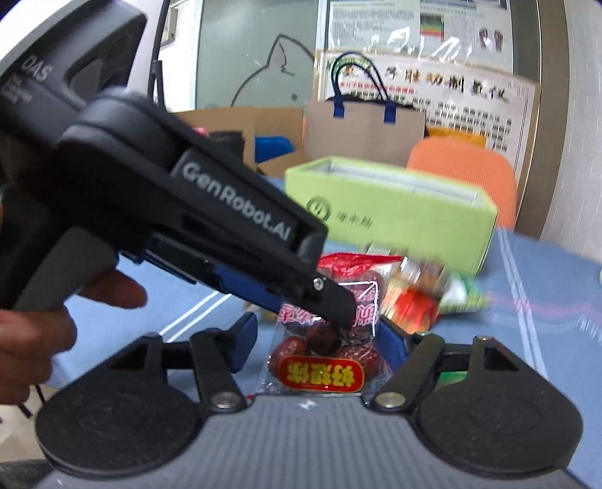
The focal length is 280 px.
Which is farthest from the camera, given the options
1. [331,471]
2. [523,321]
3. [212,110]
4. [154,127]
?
[212,110]

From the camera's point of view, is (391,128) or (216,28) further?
(216,28)

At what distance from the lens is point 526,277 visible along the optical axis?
32.3 centimetres

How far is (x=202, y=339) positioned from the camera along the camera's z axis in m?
0.088

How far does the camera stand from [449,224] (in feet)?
0.997

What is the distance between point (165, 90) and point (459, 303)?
2135mm

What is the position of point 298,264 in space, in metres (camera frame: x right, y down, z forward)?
(-0.004, 0.003, 0.090)

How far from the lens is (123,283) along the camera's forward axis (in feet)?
0.328

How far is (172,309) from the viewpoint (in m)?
0.243

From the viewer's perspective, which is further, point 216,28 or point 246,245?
point 216,28

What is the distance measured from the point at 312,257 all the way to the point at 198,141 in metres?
0.051

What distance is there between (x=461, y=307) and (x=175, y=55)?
2.102 meters

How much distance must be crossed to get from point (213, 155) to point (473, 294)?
0.268m

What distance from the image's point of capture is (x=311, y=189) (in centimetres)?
36.6

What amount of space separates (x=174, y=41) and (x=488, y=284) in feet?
7.118

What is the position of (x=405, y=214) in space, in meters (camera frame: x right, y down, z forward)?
(0.115, -0.047, 0.324)

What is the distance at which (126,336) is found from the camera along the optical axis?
0.203 m

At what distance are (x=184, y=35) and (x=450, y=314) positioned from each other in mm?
2083

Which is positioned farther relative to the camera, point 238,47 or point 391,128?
point 238,47

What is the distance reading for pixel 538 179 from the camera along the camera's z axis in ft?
2.730

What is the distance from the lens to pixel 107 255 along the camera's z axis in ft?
0.271

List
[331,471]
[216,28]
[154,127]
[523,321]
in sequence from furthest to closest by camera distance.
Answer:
[216,28] > [523,321] > [154,127] > [331,471]

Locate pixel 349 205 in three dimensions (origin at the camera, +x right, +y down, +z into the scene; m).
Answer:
(0.050, -0.062, 0.353)
